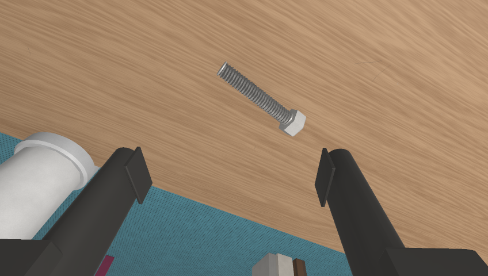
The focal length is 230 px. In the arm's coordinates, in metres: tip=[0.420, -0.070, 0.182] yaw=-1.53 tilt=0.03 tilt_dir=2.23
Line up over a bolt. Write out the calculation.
Bolt: pixel (262, 99)
Where the gripper would land: (246, 70)
Gap right in the picture: about 0.017 m
Gap up in the picture: about -0.022 m
Picture right, in the arm's axes = (cos(yaw), sin(yaw)) = (cos(-1.53), sin(-1.53)) = (0.041, -0.999)
Picture up, in the arm's axes = (-sin(yaw), cos(yaw)) = (0.999, 0.041)
Move = gap right * picture right + gap up * picture up = 0.017 * (0.041, -0.999) + (-0.022) * (0.999, 0.041) = (-0.021, -0.018) m
Target = tip + move = (0.420, -0.070) + (-0.021, -0.018) = (0.399, -0.088) m
Distance to move = sqrt((-0.021)^2 + (-0.018)^2) = 0.028 m
Lined up before the move (within 0.02 m)? 0.028 >= 0.02, so no
